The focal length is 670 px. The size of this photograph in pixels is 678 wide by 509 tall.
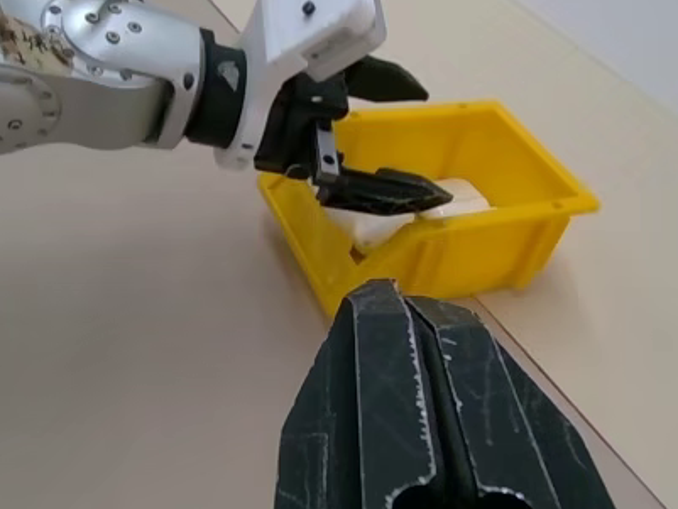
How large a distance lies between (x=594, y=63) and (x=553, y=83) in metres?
0.071

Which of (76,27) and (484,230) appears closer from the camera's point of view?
(76,27)

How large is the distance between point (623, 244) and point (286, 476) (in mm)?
486

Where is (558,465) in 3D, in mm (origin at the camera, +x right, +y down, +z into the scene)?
(21, 20, 61)

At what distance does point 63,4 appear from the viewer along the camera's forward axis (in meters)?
0.272

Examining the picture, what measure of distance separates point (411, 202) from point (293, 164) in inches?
2.52

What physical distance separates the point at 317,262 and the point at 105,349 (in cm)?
12.0

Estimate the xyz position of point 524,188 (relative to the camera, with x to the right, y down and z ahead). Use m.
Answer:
(0.122, -0.043, 0.434)

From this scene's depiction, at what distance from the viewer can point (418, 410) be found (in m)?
0.064

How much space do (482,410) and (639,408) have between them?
361 millimetres

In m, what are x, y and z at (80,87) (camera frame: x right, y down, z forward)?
(-0.103, -0.067, 0.269)

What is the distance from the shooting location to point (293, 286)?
0.400 metres

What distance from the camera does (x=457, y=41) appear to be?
0.726 metres

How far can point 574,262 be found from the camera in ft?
1.529

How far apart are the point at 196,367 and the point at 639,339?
0.278 meters

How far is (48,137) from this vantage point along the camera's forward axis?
0.284 m

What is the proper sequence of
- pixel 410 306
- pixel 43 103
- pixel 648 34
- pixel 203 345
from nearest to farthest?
1. pixel 410 306
2. pixel 43 103
3. pixel 203 345
4. pixel 648 34

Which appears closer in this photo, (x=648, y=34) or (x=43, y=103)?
(x=43, y=103)

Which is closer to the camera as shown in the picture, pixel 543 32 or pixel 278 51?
pixel 278 51

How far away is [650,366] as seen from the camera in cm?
40.7

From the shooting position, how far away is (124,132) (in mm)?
297

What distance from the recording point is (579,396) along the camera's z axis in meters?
0.378

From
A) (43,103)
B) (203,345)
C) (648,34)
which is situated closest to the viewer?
(43,103)
